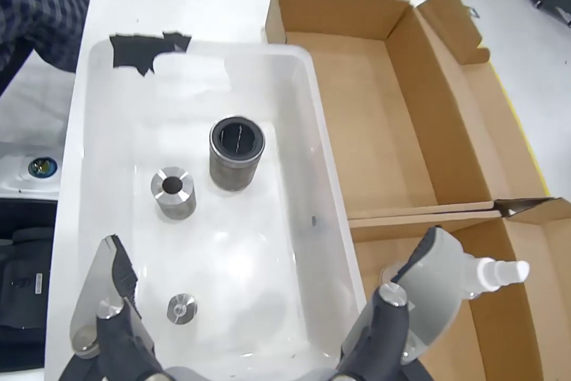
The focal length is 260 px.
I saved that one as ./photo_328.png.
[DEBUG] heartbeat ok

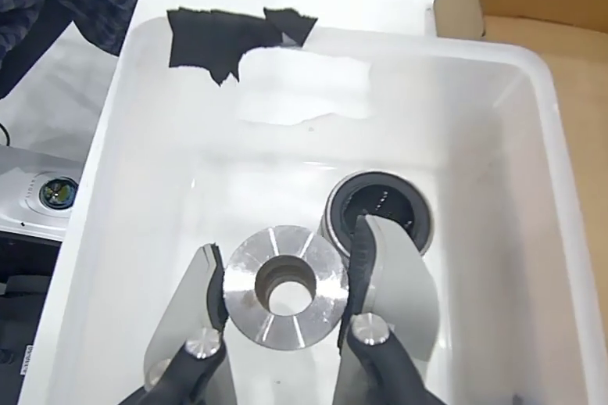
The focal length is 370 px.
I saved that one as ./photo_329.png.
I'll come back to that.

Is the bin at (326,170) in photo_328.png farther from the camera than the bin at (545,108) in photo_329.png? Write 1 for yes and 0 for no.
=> 1
